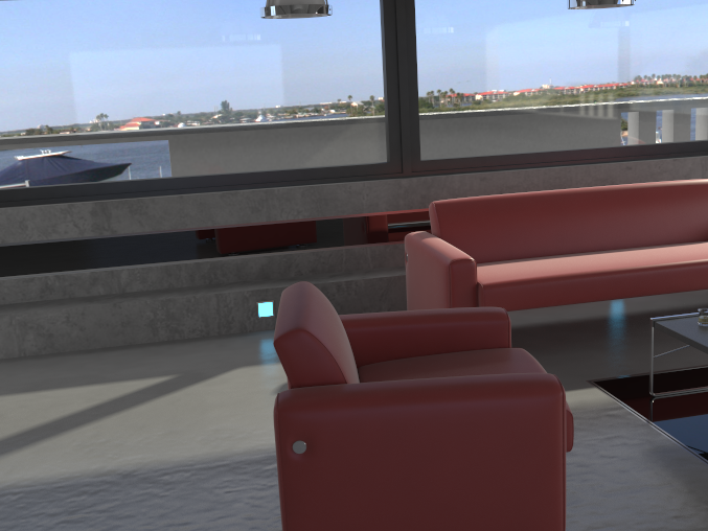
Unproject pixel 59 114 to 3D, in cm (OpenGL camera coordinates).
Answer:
(-204, 105, -652)

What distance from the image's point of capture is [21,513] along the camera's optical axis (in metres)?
4.00

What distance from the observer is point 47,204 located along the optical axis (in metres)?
6.54

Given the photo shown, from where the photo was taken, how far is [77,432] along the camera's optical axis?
490 cm

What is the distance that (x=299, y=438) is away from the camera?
324 centimetres

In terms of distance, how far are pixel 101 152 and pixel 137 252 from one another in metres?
0.75

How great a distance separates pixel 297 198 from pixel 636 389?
291 cm

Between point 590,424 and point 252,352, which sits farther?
point 252,352

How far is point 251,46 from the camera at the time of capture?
6701mm

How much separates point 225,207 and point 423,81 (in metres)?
1.77

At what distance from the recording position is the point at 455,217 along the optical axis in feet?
20.5

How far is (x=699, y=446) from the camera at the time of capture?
4246 millimetres

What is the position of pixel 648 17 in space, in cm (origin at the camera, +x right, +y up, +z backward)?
(234, 197, -728)

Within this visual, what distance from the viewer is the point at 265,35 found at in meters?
6.70

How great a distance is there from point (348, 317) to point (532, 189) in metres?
3.37

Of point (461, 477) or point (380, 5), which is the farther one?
point (380, 5)

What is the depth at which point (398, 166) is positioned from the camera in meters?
7.04

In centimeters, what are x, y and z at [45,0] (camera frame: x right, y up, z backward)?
(-208, 179, -637)

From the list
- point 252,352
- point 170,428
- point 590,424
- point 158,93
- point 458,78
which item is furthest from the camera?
point 458,78

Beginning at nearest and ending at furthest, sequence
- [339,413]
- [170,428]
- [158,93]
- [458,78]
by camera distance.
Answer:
[339,413]
[170,428]
[158,93]
[458,78]

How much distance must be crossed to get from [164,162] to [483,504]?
4198 mm

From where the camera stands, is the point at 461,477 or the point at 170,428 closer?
the point at 461,477

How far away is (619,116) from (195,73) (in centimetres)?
335
